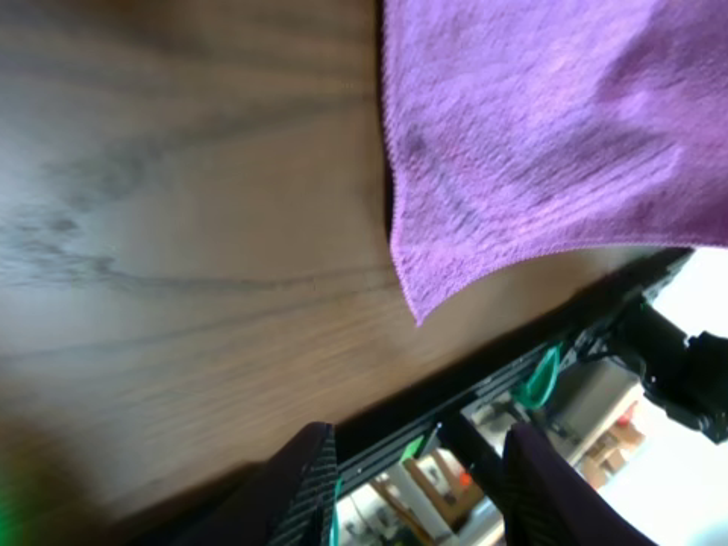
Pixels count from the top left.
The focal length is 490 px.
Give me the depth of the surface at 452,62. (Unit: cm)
15.5 cm, roughly.
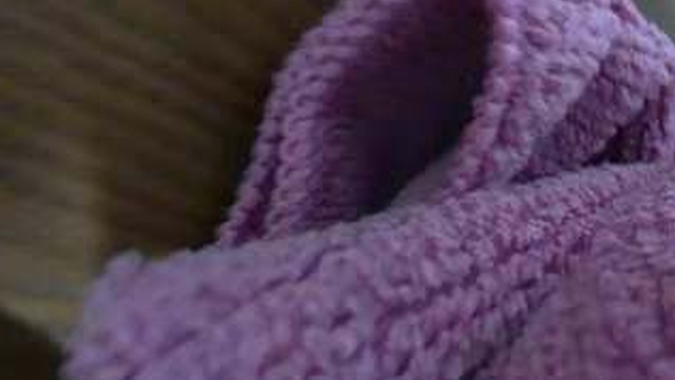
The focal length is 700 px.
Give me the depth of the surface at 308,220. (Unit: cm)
8.3 cm, roughly.
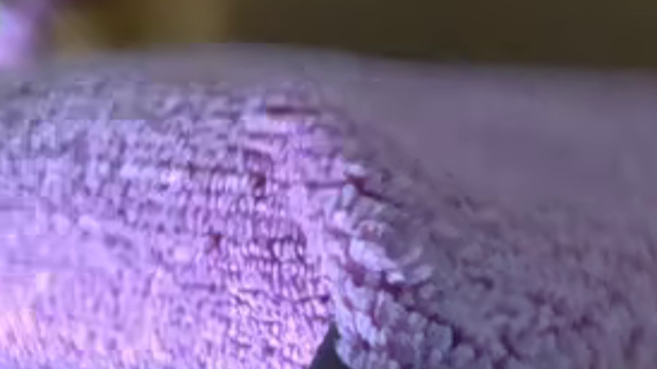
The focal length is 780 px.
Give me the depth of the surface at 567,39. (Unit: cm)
28.4 cm, roughly.
